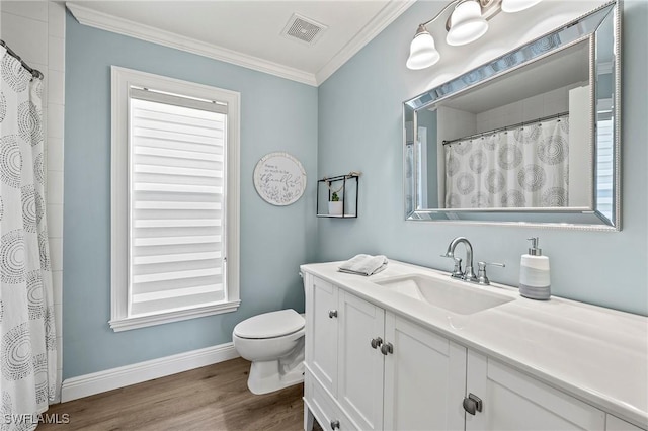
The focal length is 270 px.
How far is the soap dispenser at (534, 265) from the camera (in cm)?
91.7
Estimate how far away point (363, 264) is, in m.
1.374
